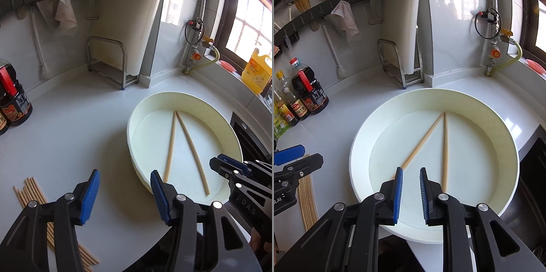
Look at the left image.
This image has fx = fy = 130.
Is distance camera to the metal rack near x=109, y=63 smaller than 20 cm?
no
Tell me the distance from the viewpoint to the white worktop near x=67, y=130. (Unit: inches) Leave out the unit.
12.0
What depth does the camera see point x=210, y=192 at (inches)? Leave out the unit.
9.1
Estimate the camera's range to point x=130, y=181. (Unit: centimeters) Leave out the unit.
25.5
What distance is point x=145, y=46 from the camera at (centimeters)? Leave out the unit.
29.3
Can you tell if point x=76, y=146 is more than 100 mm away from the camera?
yes
